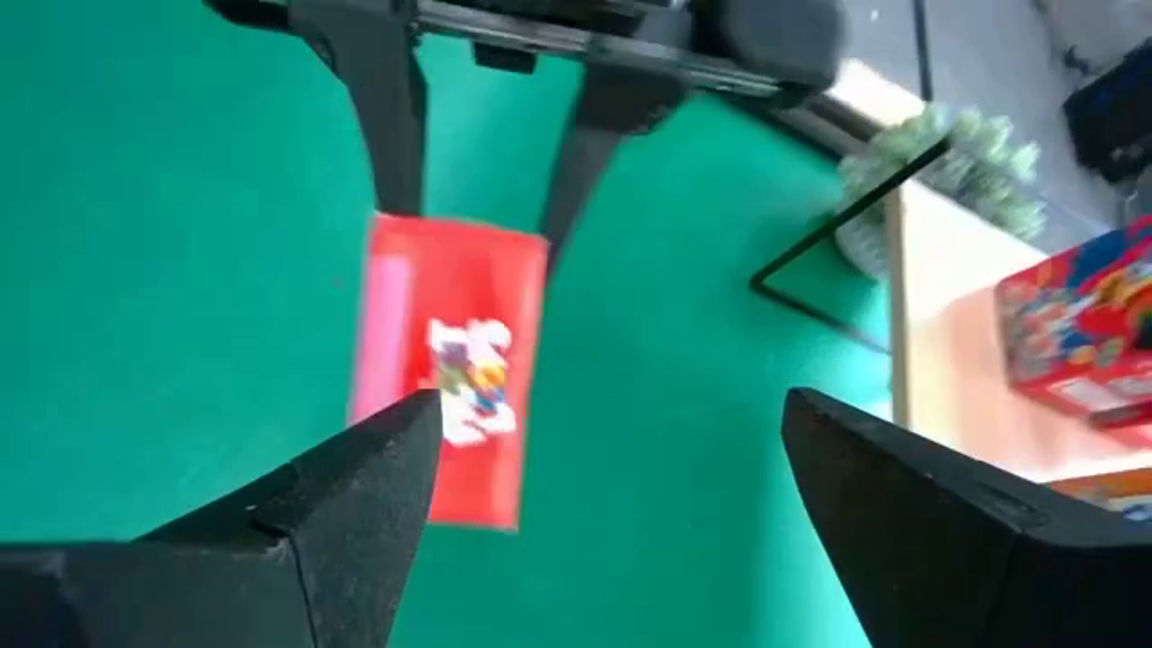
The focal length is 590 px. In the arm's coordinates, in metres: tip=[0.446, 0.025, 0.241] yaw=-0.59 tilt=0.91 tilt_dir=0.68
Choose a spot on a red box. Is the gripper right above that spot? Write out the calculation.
Red box: at (1073, 305)
Spot straight below the gripper: (431, 559)
Offset right in the image ≈ 0.278 m
Offset up in the image ≈ 0.110 m
Image right, in the arm's axes = (cos(yaw), sin(yaw)) = (cos(-0.59), sin(-0.59)) = (0.831, -0.556)
Image up, in the arm's axes = (-sin(yaw), cos(yaw)) = (0.556, 0.831)
Move = offset right × image right + offset up × image up = 0.278 × (0.831, -0.556) + 0.110 × (0.556, 0.831) = (0.292, -0.063) m
Goal = tip + move = (0.446, 0.025) + (0.292, -0.063) = (0.738, -0.038) m
Length of the move = √(0.292² + (-0.063)²) = 0.299 m
Lined up (within 0.02 m)? 0.299 ≥ 0.02, so no
